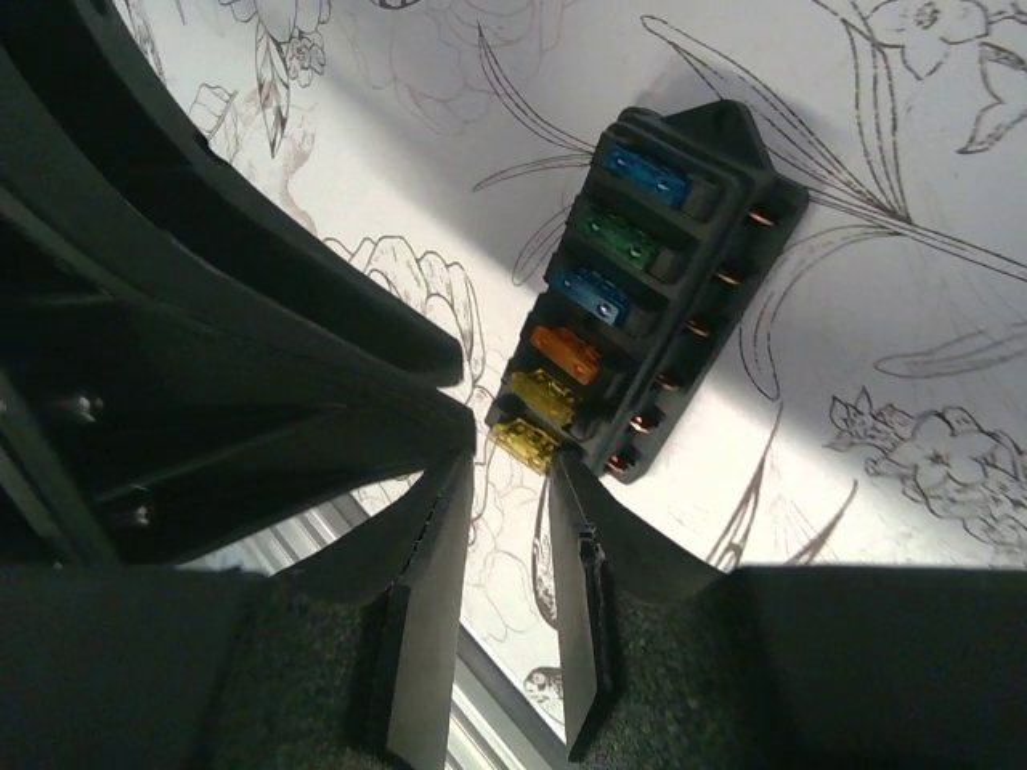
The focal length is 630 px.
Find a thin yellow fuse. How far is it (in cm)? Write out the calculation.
Pixel: (539, 392)
Endpoints: (515, 372), (573, 416)
Span in the image = √((573 − 515)² + (416 − 372)²) = 73 px
Physical span ≈ 1.9 cm
Distance = focal length × physical span ÷ span in the image = 630 × 1.9 ÷ 73 = 16.4 cm
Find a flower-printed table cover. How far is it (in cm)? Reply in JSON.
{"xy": [422, 129], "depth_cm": 21.5}
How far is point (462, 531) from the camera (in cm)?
12.7
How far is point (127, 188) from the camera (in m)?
0.122
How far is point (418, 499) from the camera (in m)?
0.107
